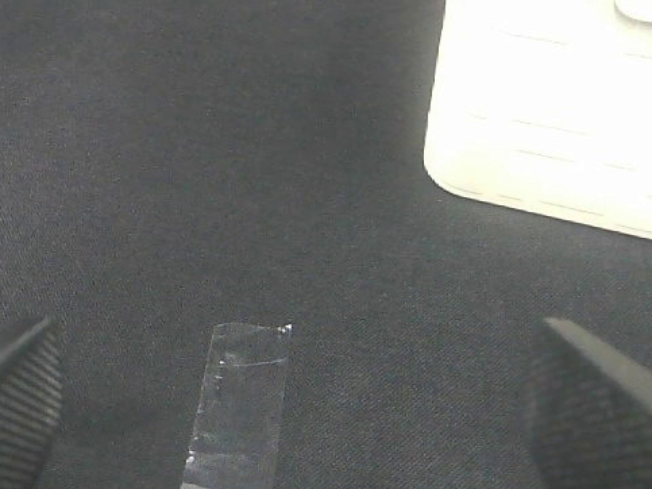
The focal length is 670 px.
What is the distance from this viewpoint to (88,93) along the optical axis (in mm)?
461

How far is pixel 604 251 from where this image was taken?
40.2 centimetres

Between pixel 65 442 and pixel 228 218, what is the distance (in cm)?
15.0

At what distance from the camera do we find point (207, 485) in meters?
0.32

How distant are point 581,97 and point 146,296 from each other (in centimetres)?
24.3

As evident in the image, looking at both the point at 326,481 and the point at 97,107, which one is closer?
the point at 326,481

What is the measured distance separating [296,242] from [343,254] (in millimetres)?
29

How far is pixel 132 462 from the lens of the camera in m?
0.32

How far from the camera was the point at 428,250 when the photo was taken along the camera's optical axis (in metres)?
0.40

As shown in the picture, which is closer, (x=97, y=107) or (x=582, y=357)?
(x=582, y=357)

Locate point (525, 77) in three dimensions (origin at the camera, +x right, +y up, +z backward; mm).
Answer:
(92, 77, -313)

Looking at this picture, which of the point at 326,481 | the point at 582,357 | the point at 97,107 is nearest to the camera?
the point at 582,357

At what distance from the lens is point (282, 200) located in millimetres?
415

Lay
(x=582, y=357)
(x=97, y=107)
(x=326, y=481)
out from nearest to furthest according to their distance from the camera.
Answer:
(x=582, y=357) → (x=326, y=481) → (x=97, y=107)

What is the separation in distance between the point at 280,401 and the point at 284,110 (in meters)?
0.21

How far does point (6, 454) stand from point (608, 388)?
0.282 feet

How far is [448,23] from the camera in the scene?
321 millimetres

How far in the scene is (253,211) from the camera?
0.41 meters

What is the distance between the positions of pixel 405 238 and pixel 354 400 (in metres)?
0.10

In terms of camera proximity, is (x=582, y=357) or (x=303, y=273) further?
(x=303, y=273)

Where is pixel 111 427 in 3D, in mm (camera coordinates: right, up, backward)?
(-103, -87, -330)

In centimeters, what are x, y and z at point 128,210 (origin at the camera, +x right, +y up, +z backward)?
(-12.0, 2.1, -40.5)

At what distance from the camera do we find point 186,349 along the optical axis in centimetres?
35.5
